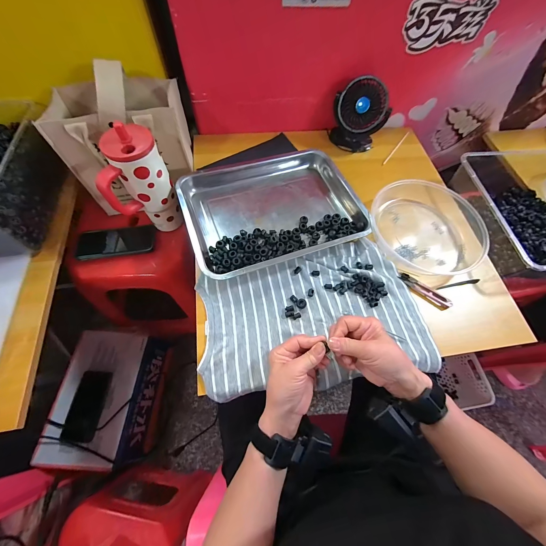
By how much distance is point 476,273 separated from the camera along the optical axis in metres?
0.50

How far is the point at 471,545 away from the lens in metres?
0.20

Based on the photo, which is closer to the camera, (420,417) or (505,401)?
(420,417)

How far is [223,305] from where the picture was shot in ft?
1.43

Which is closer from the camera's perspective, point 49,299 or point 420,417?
point 420,417

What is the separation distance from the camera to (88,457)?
0.60 m

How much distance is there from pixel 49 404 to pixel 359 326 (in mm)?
827

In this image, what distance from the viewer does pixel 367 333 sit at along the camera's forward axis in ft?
1.14

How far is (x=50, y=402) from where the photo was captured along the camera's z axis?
0.66 meters

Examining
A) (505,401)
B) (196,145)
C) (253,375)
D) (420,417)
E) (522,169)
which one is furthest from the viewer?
(505,401)

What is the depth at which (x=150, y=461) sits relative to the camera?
73.0cm

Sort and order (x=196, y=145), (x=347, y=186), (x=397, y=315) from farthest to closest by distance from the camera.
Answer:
(x=196, y=145), (x=347, y=186), (x=397, y=315)

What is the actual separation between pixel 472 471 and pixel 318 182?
54.4 cm

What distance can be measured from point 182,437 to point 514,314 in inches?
36.46

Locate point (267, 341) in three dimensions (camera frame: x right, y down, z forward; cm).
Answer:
(-1.0, 11.4, 41.3)

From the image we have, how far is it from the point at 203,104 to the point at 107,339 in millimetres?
695

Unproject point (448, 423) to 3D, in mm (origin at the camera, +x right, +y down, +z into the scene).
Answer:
(219, 187, 309)

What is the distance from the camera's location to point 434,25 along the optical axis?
49.7cm

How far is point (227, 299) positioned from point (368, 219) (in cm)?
31.5

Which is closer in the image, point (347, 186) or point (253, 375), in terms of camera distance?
point (253, 375)

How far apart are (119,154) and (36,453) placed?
0.72 meters

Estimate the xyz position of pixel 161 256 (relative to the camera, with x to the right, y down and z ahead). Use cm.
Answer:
(-26.4, -4.0, 58.7)

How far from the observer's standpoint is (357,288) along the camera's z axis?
45.6cm
